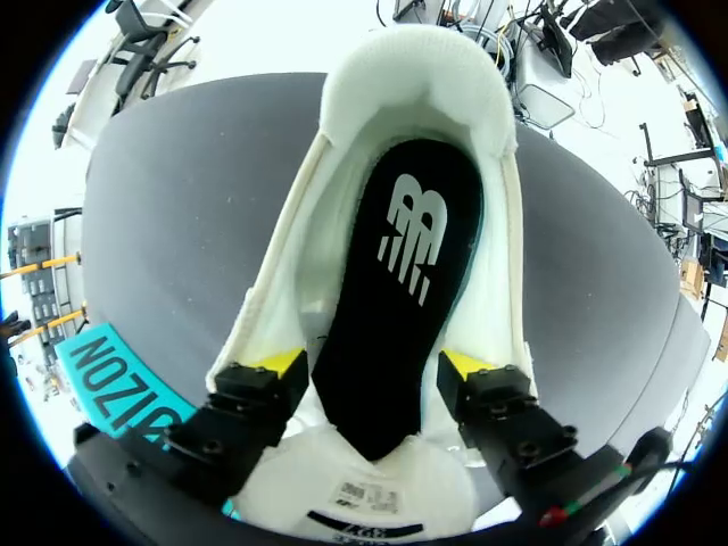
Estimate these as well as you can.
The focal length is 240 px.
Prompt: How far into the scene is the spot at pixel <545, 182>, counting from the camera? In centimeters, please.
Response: 14.1 cm, roughly.

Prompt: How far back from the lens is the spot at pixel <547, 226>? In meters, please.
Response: 0.145 m, roughly.

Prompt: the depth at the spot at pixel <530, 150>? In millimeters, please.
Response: It's 138 mm away.

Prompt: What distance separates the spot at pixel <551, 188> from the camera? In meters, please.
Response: The depth is 0.140 m.

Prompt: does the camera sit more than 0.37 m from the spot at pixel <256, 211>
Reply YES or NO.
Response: NO.

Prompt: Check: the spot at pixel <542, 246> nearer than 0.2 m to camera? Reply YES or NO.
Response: YES.

